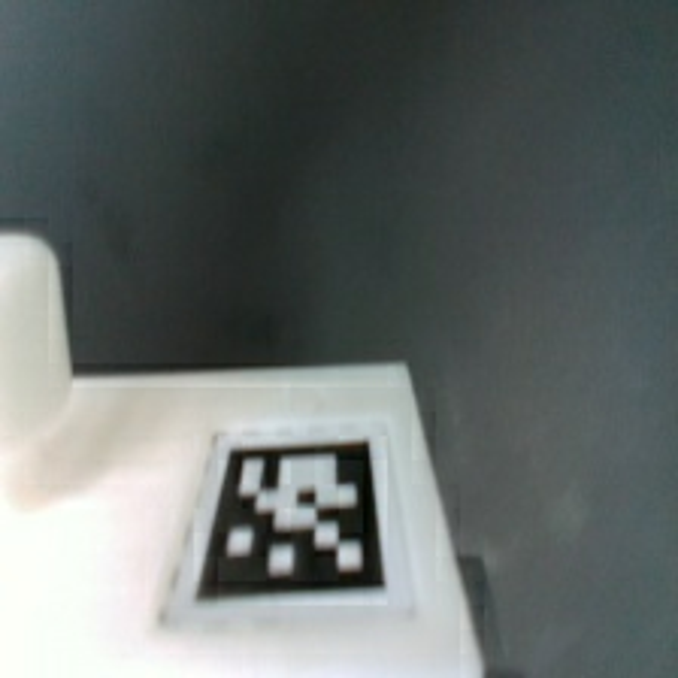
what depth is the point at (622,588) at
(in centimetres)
16.2
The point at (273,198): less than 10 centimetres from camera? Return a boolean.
false
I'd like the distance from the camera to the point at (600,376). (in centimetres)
14.8
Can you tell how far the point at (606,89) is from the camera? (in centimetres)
13.3
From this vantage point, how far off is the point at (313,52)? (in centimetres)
12.7
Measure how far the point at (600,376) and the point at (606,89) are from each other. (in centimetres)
4.8
